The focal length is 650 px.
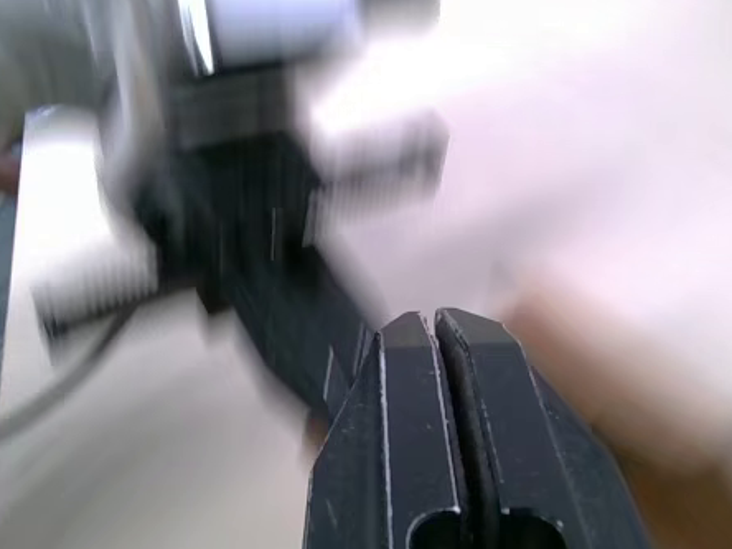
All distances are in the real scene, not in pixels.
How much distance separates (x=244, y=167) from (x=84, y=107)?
83 millimetres

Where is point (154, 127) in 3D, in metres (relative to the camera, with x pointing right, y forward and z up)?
(-0.053, 0.164, 0.037)

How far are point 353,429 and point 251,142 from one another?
0.119m

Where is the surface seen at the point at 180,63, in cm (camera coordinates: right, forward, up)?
(-4.1, 14.5, 4.6)

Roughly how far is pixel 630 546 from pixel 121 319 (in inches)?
6.09

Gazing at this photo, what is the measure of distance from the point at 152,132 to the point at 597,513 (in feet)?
0.469

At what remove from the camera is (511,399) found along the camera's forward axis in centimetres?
6.9

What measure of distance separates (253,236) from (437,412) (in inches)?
4.55

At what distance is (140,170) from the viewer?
0.575 ft

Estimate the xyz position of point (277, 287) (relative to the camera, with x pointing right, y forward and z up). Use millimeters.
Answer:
(-23, 171, -4)

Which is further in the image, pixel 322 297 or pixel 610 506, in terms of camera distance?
pixel 322 297

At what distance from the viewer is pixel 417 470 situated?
6.1cm

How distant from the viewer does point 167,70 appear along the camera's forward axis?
0.487 ft

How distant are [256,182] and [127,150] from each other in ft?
0.117

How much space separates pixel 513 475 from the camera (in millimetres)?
61

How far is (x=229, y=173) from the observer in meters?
0.171

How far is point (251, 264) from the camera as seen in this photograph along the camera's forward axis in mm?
175

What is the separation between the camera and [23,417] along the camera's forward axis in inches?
12.46

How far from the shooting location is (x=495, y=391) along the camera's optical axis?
70 mm

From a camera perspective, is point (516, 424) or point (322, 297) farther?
point (322, 297)
